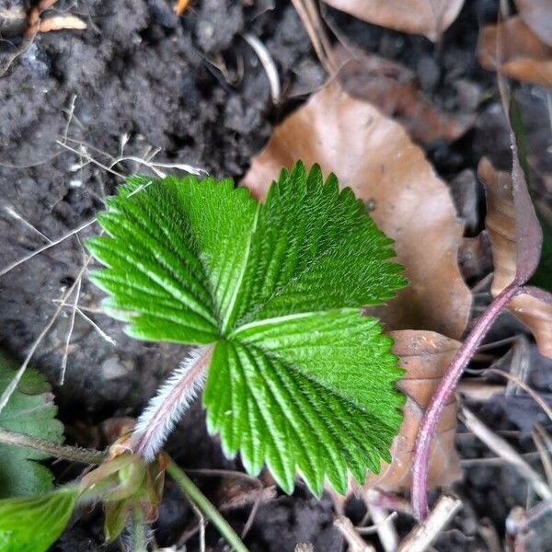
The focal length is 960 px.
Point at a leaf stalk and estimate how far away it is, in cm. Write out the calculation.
Position in the image: (447, 394)
Edge pixels: (414, 511), (515, 280)
Span in the image = sqrt((515 - 414)^2 + (511 - 280)^2) = 252 px
Actual span: about 4.4 cm
Depth = focal length * actual span / span in the image = 960 * 4.4 / 252 = 16.8 cm
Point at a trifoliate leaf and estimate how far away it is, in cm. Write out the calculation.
Position in the image: (267, 315)
Edge pixels: (151, 179), (388, 458)
Span in the image = sqrt((388 - 151)^2 + (458 - 179)^2) = 366 px
Actual span: about 5.9 cm
Depth = focal length * actual span / span in the image = 960 * 5.9 / 366 = 15.5 cm
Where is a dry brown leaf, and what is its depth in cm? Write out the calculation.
Position in the image: (386, 199)
Edge pixels: (307, 103), (467, 315)
Span in the image = sqrt((467 - 307)^2 + (315 - 103)^2) = 266 px
Actual span: about 5.0 cm
Depth = focal length * actual span / span in the image = 960 * 5.0 / 266 = 18.0 cm
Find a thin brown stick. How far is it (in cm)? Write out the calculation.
Position in the image: (431, 524)
Edge pixels: (406, 551), (457, 497)
Span in the image = sqrt((457 - 406)^2 + (551 - 497)^2) = 74 px
Actual span: about 1.3 cm
Depth = focal length * actual span / span in the image = 960 * 1.3 / 74 = 16.9 cm
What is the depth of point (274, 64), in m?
0.19
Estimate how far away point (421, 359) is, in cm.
17.1
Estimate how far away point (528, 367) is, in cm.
18.8
